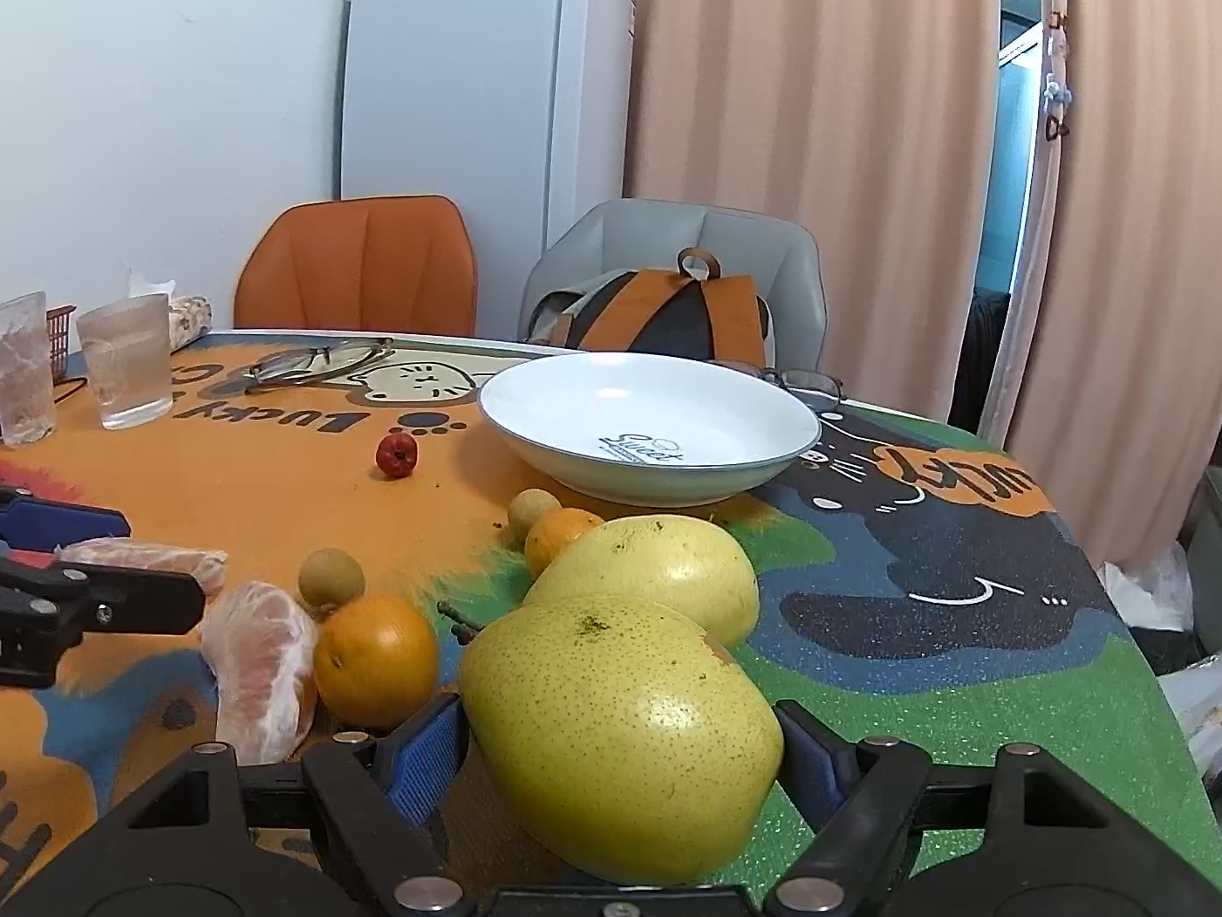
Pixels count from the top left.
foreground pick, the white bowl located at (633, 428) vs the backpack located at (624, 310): the white bowl
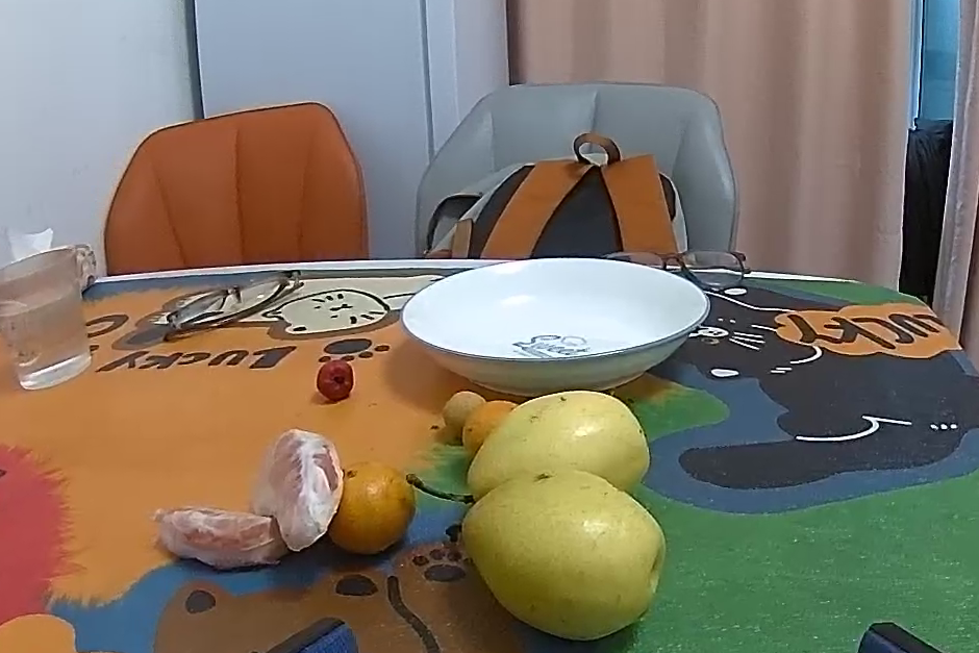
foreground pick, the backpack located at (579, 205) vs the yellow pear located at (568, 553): the yellow pear
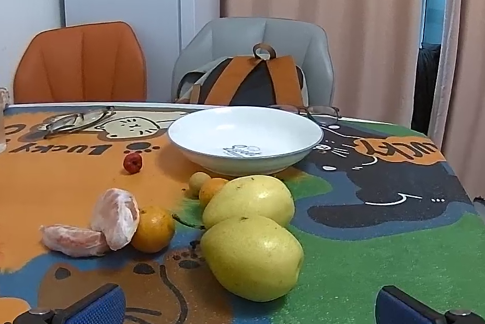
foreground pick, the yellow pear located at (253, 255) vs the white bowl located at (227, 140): the yellow pear
